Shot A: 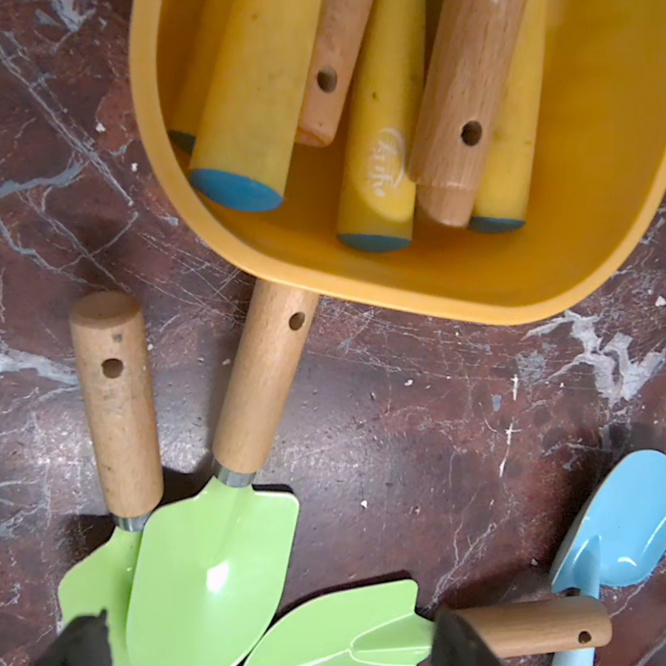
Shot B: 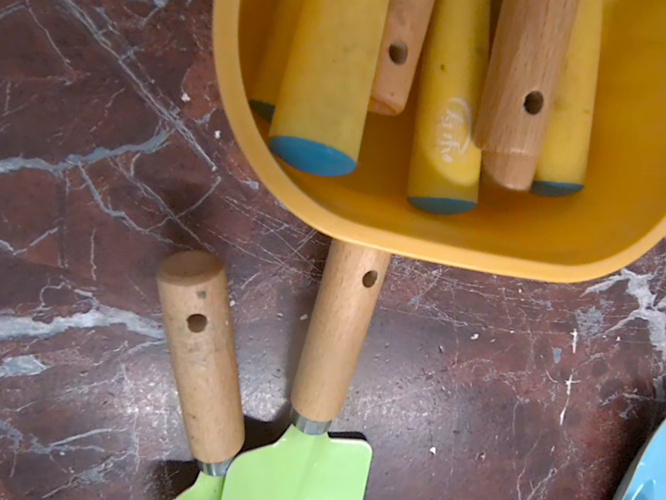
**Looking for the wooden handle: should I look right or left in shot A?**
Left

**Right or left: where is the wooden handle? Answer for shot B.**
Left

